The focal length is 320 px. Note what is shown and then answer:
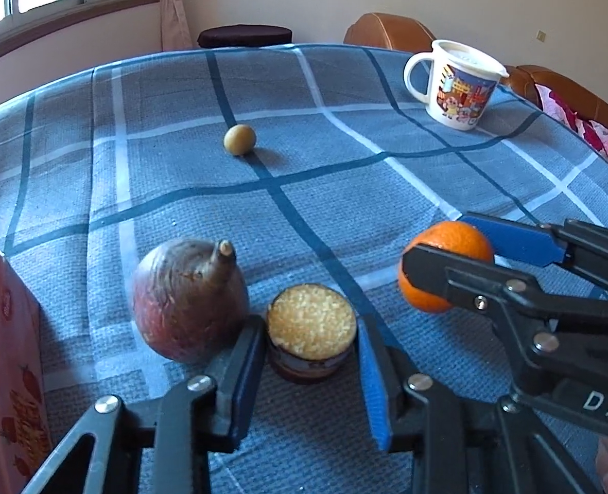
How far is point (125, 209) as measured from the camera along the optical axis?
0.612 feet

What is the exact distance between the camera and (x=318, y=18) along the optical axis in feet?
6.11

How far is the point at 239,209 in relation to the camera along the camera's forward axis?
0.20m

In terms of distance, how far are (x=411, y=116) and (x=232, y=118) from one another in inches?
8.56

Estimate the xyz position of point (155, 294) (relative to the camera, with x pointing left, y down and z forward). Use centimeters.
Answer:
(5.3, 1.7, 10.3)

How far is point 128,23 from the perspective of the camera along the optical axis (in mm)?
1299

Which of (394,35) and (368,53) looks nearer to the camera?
(368,53)

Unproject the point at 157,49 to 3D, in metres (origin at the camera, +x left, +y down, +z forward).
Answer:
(1.033, -1.375, 1.705)

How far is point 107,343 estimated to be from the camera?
125mm

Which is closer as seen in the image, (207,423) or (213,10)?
(207,423)

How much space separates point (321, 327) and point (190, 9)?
2613mm

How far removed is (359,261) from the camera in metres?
0.18

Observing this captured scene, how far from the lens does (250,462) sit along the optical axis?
10.0 centimetres

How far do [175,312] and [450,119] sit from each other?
378 mm

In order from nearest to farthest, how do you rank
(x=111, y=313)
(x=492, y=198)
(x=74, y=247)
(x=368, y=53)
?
(x=111, y=313)
(x=74, y=247)
(x=492, y=198)
(x=368, y=53)

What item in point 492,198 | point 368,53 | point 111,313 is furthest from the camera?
point 368,53

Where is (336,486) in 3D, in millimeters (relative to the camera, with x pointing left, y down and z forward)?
(-12, 93, 96)

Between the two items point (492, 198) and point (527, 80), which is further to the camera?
point (527, 80)

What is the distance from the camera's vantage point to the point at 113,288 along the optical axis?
146 millimetres

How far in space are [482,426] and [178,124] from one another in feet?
0.98

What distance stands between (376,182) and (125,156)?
0.20 meters

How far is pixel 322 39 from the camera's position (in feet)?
6.53

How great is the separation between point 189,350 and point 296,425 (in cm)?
5.2
